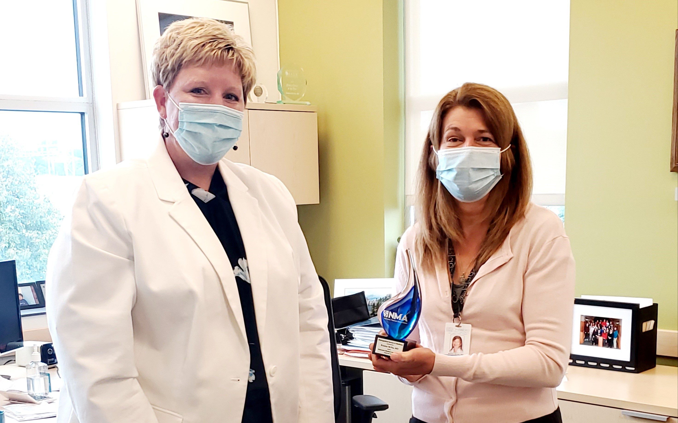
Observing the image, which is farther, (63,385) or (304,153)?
(304,153)

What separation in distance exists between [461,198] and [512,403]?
52 cm

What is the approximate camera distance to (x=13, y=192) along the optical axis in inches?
125

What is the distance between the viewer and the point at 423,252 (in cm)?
164

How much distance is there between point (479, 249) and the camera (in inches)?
62.7

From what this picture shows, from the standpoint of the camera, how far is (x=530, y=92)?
3.16 m

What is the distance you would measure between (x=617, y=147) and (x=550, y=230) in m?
1.42

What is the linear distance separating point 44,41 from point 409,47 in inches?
75.4

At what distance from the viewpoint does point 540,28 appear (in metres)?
3.11

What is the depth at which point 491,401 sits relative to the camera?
149cm

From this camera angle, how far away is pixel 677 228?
2.58m

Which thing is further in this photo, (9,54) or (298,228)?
(9,54)

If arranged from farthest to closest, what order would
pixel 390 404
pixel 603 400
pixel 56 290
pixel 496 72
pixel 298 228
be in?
pixel 496 72 → pixel 390 404 → pixel 603 400 → pixel 298 228 → pixel 56 290

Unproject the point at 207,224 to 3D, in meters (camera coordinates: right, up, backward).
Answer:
(-0.29, -0.03, -1.43)

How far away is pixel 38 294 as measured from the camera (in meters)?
3.12

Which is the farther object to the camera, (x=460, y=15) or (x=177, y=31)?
(x=460, y=15)

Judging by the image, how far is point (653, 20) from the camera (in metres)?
2.61

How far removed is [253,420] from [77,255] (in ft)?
1.71

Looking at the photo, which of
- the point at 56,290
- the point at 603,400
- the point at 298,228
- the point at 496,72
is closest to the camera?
the point at 56,290

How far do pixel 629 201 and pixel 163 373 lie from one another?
6.93 feet

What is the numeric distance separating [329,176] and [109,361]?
2.51 m

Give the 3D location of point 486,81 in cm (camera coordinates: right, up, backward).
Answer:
(76, 67, -332)

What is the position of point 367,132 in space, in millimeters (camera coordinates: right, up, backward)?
(154, 432, -3518)
